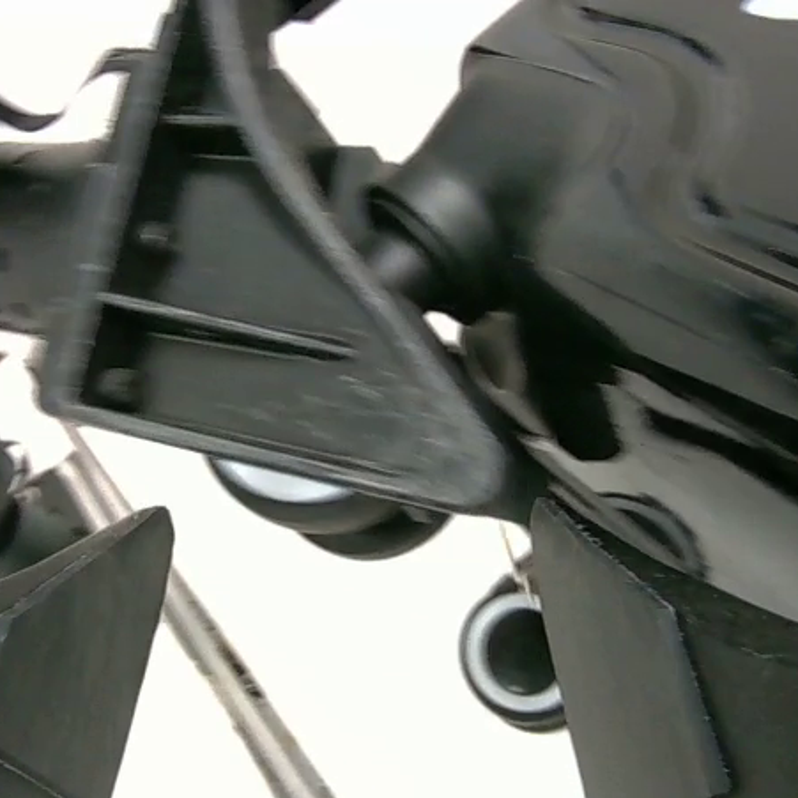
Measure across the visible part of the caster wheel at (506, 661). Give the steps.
Real size ≈ 6.4 cm
Endpoints: (489, 591), (522, 728)
Size in pixels = √((522 - 489)² + (728 - 591)²) = 141 px
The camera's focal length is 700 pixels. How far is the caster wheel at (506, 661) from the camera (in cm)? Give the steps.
Distance from the camera = focal length · real size / size in pixels = 700 · 6.4 / 141 = 31.8 cm
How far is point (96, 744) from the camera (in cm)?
11.0
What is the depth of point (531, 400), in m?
0.142
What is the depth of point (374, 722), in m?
0.325
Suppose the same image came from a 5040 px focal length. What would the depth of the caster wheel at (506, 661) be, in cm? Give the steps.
Distance from the camera = focal length · real size / size in pixels = 5040 · 6.4 / 141 = 228.8 cm
